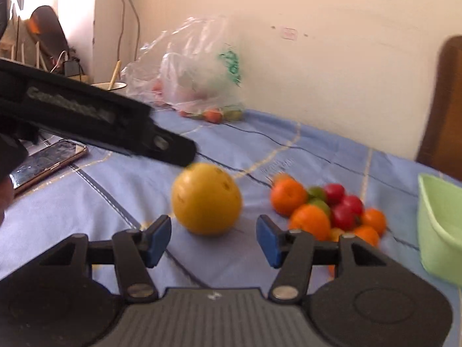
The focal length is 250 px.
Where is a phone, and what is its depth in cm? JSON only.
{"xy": [47, 161], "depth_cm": 29.5}
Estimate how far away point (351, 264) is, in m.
0.063
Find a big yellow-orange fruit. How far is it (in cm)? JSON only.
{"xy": [206, 198], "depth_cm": 18.9}
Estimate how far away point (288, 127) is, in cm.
49.5
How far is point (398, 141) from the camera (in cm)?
37.6
